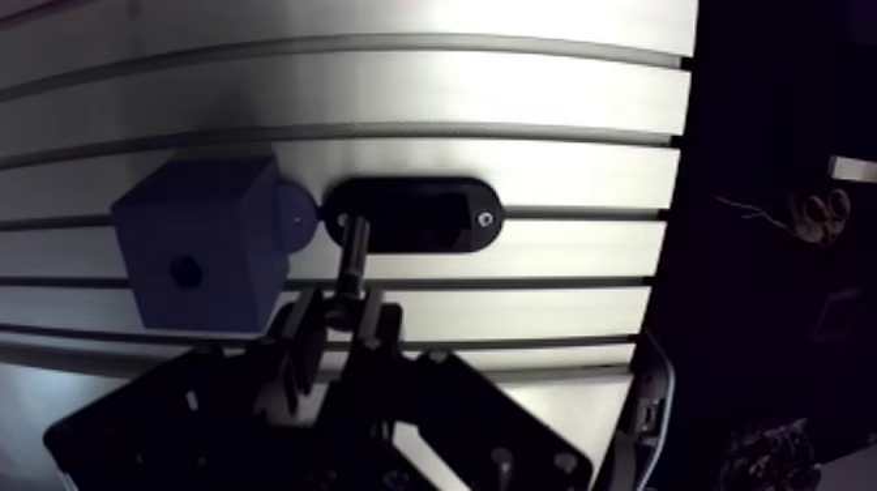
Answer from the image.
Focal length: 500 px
- Give the true size of the black oblong holder at (433,216) along its longest axis. [metres] Round it. Leave out the unit.
= 0.10
- How much distance separates the camera from the black oblong holder at (433,216)? [metres] Round it. Leave out the unit.
= 0.27
- Taking depth into account, what's the distance between the black oblong holder at (433,216) and the screw at (486,217)? [metres] Round it. Leave out the unit.
= 0.04
